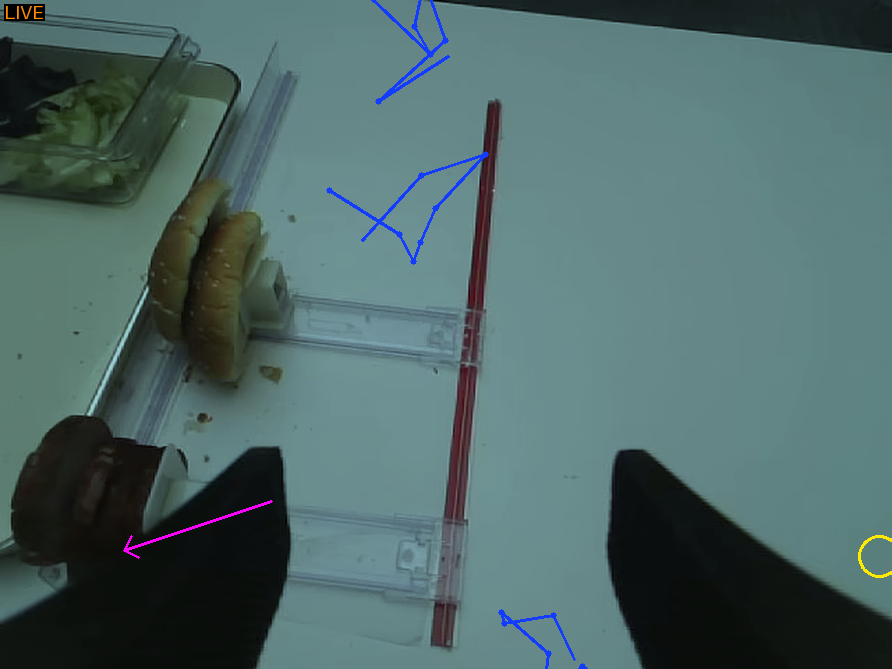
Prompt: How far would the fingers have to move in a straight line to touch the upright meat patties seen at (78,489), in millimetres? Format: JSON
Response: {"answer_mm": 221}

